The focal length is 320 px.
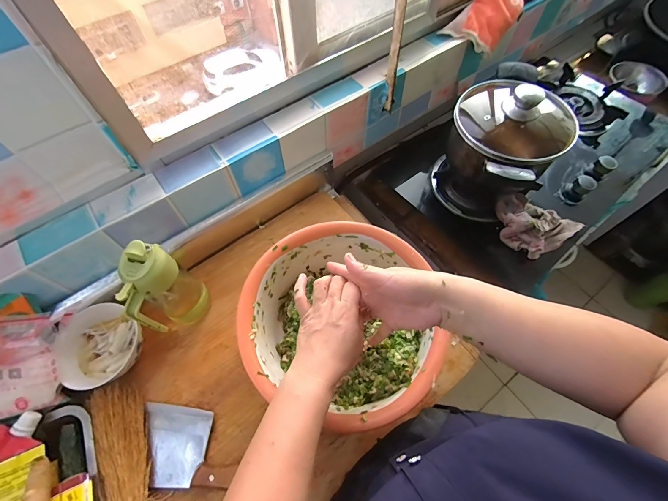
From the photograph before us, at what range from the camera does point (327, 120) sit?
587 millimetres

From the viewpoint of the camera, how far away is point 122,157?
0.478 m

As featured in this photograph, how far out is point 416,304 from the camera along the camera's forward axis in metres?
0.342

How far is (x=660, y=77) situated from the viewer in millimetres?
951

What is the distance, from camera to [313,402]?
315 millimetres

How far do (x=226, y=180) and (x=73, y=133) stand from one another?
0.204 meters

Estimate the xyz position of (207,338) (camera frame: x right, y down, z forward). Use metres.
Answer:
(-0.215, 0.150, 0.543)

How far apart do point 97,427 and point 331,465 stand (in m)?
0.326

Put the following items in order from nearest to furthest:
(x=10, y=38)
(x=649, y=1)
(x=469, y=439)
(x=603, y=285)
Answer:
1. (x=469, y=439)
2. (x=10, y=38)
3. (x=649, y=1)
4. (x=603, y=285)

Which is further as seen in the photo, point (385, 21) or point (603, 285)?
point (603, 285)

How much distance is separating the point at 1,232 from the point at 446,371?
68.2 cm

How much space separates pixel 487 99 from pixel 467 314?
1.929ft

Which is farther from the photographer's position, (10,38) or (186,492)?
(186,492)

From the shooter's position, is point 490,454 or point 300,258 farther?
point 300,258

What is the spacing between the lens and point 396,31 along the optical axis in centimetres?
52.3

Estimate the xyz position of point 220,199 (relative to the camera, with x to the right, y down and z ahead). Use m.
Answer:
(-0.197, -0.090, 0.556)

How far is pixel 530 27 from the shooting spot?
839mm

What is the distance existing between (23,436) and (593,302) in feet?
6.322

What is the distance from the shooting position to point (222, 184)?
1.758 ft

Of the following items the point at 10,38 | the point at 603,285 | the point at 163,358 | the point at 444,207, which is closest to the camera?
the point at 10,38

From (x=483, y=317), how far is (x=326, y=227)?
0.269 m

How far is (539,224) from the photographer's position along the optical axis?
0.642m

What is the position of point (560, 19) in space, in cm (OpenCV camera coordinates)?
(63.5, -64.7, 89.5)
